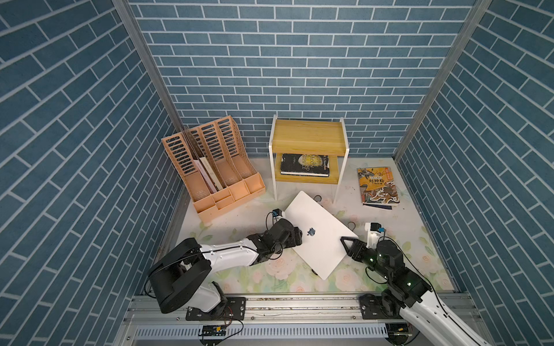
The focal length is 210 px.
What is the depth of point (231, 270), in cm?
83.1
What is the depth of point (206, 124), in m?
0.998
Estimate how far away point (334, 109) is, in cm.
103.6
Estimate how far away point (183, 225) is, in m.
0.964
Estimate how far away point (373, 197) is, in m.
1.039
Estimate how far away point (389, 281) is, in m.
0.615
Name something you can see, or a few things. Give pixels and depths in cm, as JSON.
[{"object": "black book on shelf", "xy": [291, 164], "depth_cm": 96.1}, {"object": "dark blue book underneath", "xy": [379, 206], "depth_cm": 102.2}, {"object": "green circuit board", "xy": [205, 331], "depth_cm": 73.1}, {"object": "aluminium base rail", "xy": [278, 309], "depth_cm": 76.4}, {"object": "white papers in organizer", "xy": [213, 183], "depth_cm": 92.7}, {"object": "wooden shelf white frame", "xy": [329, 138], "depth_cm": 84.2}]
